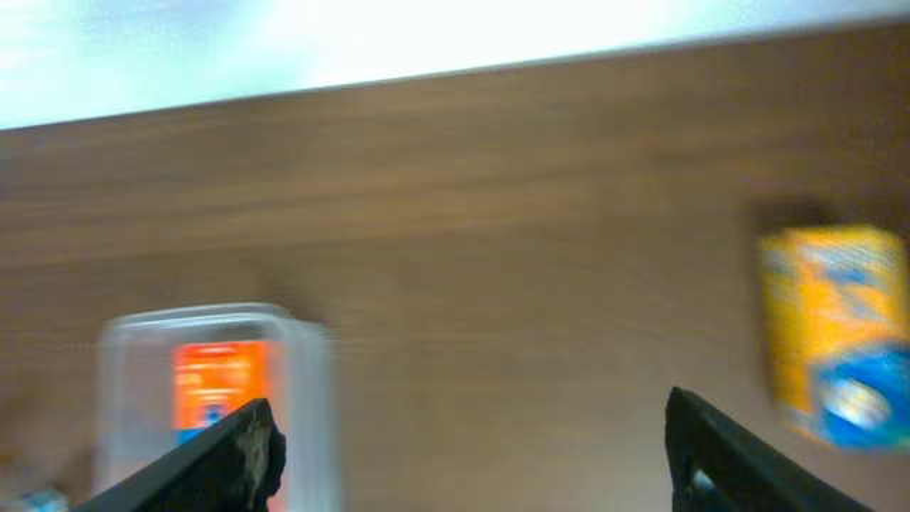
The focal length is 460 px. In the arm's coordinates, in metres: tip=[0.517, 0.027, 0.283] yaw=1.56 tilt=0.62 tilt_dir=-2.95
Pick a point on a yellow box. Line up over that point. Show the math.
Yellow box: pixel (832, 268)
Where the gripper would land: (502, 359)
Error right in the image ≈ 0.231 m
Error up in the image ≈ 0.067 m
Image right, in the arm's axes = (cos(yaw), sin(yaw)) = (cos(1.56), sin(1.56)) = (0.011, 1.000)
Image up, in the arm's axes = (-sin(yaw), cos(yaw)) = (-1.000, 0.011)
Move = error right · image right + error up · image up = 0.231 · (0.011, 1.000) + 0.067 · (-1.000, 0.011) = (-0.064, 0.232) m
Goal = tip + move = (0.517, 0.027) + (-0.064, 0.232) = (0.453, 0.259) m
Length of the move = √((-0.064)² + 0.232²) = 0.241 m
Lined up before moving (within 0.02 m)? 0.241 ≥ 0.02, so no
